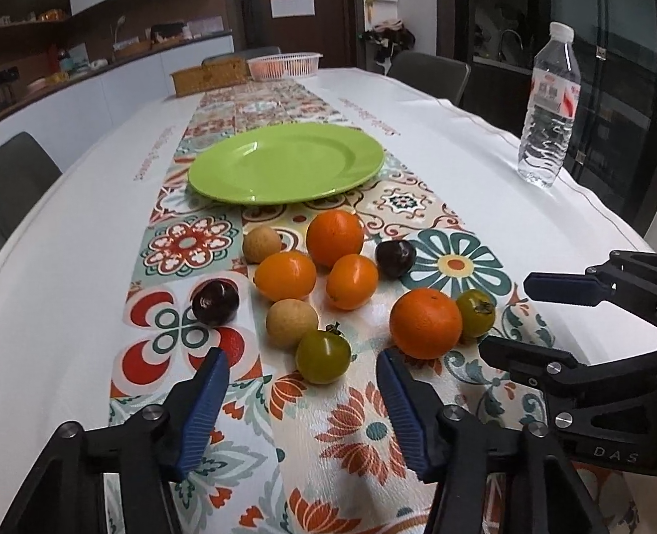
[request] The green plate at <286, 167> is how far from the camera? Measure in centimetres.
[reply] 33
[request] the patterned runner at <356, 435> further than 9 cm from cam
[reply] Yep.
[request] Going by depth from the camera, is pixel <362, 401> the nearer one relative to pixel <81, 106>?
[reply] Yep.
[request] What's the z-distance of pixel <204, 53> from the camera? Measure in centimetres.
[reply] 143
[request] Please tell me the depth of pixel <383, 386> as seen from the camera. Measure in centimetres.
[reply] 11
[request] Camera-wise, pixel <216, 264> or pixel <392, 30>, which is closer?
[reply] pixel <216, 264>
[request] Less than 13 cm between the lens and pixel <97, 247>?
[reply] Nope.
